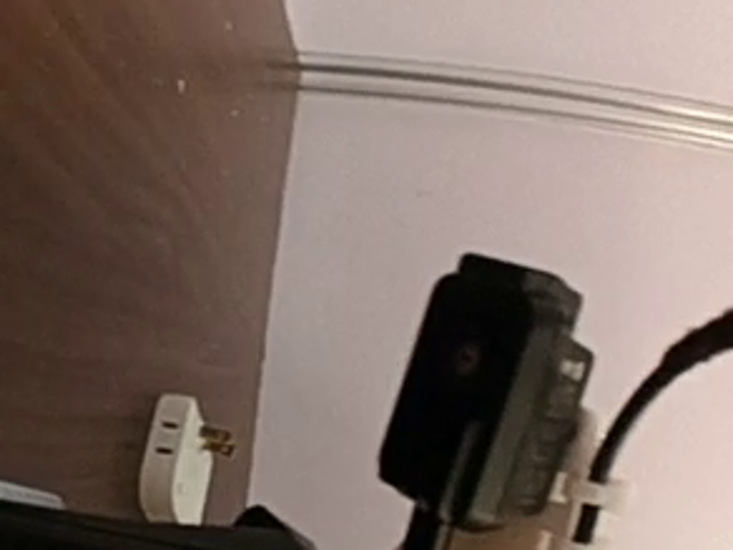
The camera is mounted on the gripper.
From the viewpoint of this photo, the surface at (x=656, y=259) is 74.0 centimeters away.
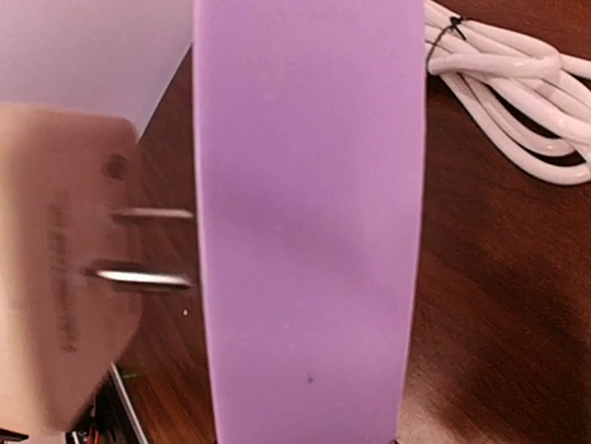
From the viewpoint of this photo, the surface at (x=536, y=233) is 14.4 centimeters away.
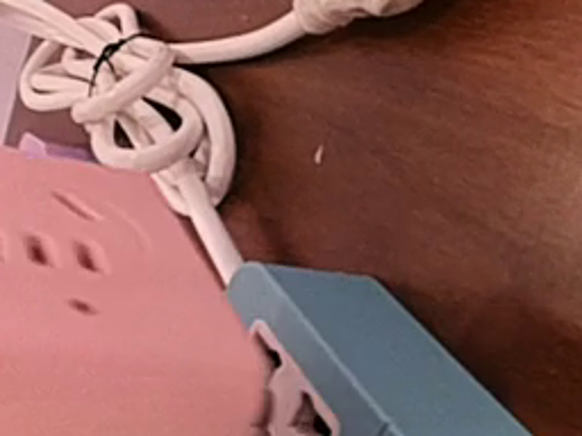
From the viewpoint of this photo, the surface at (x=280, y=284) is 14.5 centimeters away.
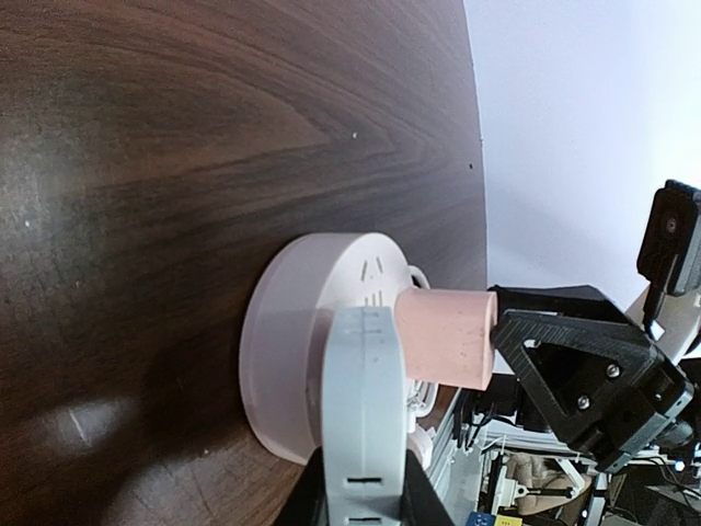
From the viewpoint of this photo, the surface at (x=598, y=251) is 55.2 centimeters away.
